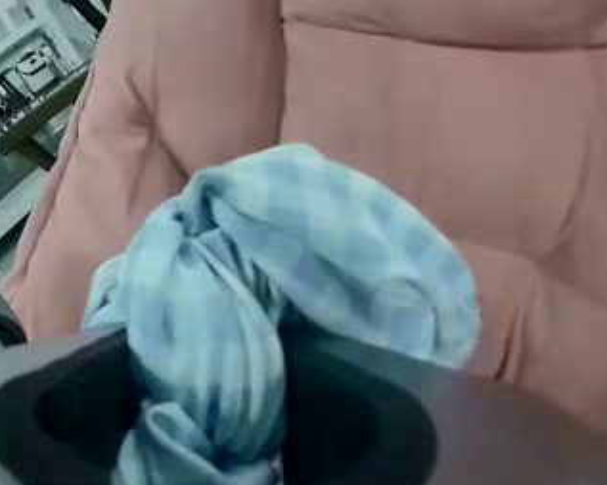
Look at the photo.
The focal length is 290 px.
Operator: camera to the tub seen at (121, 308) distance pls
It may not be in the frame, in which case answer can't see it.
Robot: can't see it
